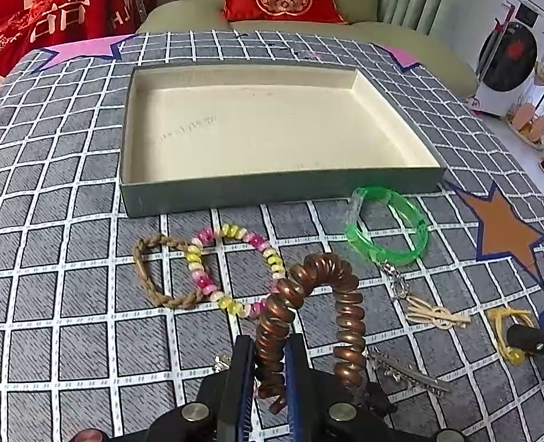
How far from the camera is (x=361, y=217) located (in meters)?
0.289

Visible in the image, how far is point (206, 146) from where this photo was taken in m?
0.315

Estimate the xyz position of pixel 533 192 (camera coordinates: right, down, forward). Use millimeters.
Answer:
(370, -51, 390)

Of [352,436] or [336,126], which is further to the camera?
[336,126]

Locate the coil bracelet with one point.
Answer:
(312,316)

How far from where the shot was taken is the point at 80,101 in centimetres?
35.7

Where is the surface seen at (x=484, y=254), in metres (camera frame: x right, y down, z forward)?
(0.203, 0.028, 0.287)

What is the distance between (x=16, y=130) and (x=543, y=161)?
2508mm

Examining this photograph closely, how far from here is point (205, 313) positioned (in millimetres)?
211

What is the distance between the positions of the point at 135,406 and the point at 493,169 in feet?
1.584

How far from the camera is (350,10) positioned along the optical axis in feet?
3.751

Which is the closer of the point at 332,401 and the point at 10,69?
the point at 332,401

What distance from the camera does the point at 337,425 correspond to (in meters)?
0.063

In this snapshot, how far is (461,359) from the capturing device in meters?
0.213

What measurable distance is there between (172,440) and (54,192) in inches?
10.72

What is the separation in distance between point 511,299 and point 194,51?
51.5 centimetres

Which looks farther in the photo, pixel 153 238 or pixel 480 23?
pixel 480 23

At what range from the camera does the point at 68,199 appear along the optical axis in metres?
0.255
